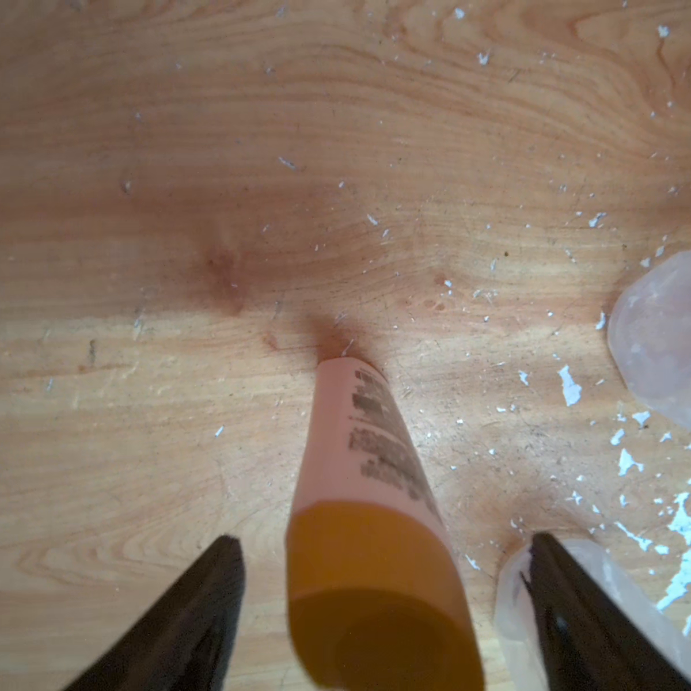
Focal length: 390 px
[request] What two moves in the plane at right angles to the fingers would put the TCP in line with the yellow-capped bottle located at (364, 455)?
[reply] left 0.005m; up 0.024m
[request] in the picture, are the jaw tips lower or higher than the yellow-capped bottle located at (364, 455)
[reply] lower
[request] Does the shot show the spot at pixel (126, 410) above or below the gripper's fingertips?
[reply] above
